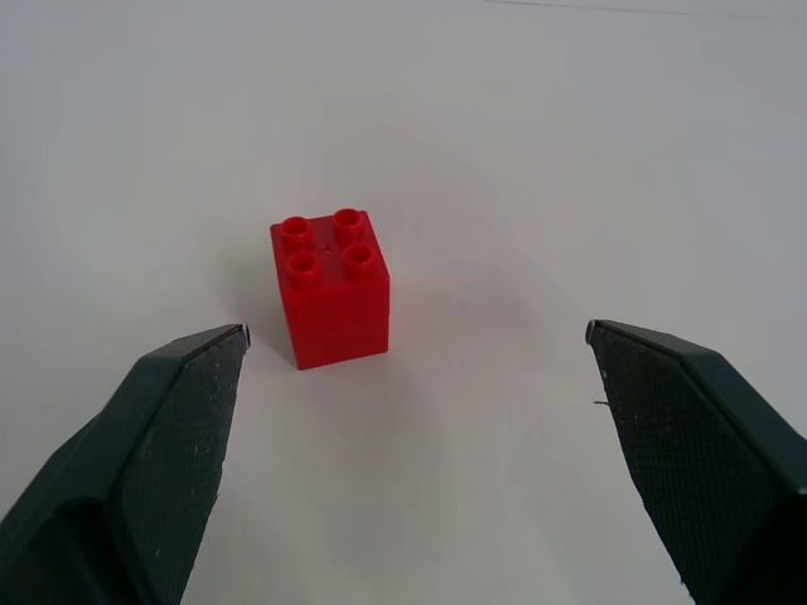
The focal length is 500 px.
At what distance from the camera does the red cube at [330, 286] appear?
13.6 cm
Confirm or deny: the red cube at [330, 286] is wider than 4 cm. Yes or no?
no
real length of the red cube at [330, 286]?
4.6 cm
